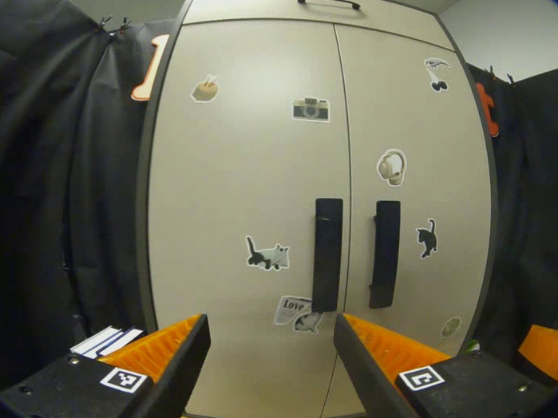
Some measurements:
By my estimate, the spot at (196,166) is 28 cm from the camera.
Between the spot at (67,165) and the spot at (263,299), the object deeper in the scene is the spot at (67,165).
From the viewpoint of this photo, the spot at (409,327) is 29 cm away.
The distance from the camera to the spot at (390,59) is 30 cm.
The camera is separated from the spot at (448,332) by 29 cm.
The spot at (299,309) is at a depth of 29 cm.
